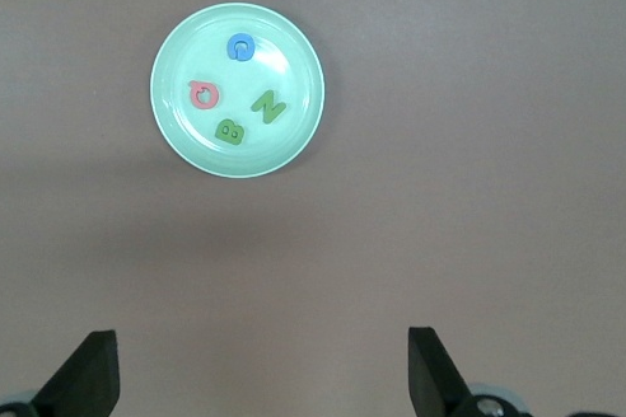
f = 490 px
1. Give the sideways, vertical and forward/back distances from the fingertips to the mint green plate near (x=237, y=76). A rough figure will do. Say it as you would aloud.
Left: five centimetres; up: eleven centimetres; forward: forty-three centimetres.
